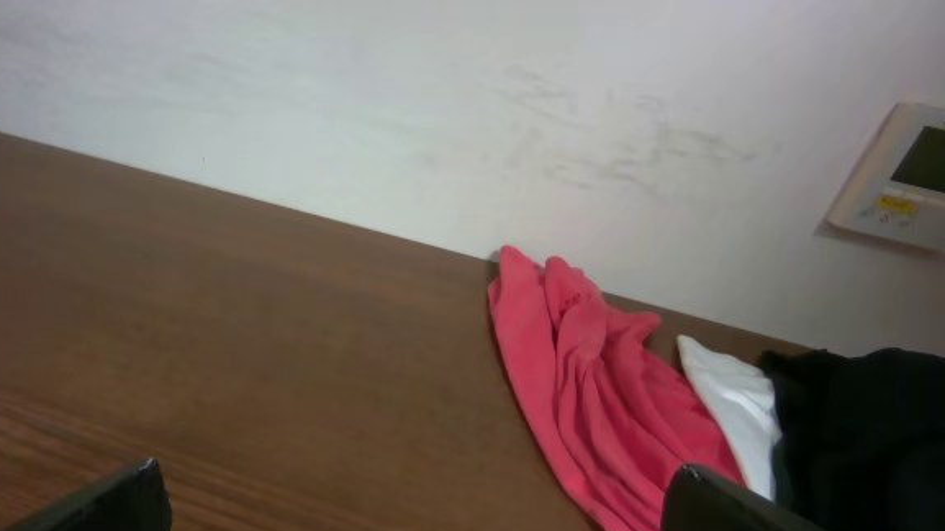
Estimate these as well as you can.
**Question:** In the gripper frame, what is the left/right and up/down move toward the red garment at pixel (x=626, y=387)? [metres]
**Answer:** 0.17 metres right; 0.19 metres down

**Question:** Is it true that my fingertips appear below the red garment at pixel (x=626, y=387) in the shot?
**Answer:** yes

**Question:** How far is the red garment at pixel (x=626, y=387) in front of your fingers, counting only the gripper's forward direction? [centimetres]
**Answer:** around 30 centimetres

